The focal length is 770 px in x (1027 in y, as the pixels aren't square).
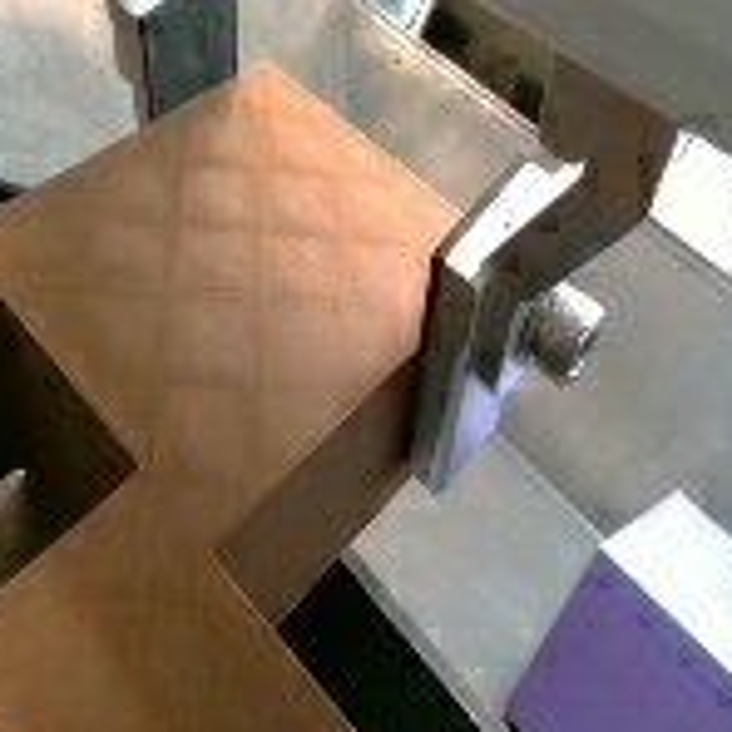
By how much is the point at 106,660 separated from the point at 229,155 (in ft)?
0.235

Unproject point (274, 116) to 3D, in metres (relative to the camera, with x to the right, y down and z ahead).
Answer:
(-0.016, -0.032, 0.137)

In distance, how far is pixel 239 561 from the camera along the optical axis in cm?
9.5

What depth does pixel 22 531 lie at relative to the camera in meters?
0.153

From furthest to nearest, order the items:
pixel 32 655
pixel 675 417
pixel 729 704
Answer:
pixel 675 417
pixel 729 704
pixel 32 655

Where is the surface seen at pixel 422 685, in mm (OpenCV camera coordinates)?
(9, 38, 123)

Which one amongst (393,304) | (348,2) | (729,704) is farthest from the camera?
(348,2)

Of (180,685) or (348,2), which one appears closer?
(180,685)

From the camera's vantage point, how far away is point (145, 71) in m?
0.136

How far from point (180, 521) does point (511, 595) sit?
0.269 meters

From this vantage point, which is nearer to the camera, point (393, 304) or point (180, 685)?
point (180, 685)

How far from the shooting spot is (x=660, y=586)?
23.9 cm

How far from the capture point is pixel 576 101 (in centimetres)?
9.9

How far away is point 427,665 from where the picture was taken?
0.123 m

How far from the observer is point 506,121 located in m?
0.591

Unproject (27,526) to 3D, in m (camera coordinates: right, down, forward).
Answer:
(-0.072, 0.025, 0.155)

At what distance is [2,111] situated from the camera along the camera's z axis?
1.012 feet

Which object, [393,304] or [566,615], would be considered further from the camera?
[566,615]

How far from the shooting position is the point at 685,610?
23.6 centimetres

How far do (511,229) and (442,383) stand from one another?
0.75 inches

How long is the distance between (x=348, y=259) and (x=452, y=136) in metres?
0.499

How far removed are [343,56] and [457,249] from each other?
0.548 meters

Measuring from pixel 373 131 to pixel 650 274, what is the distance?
22.0 centimetres
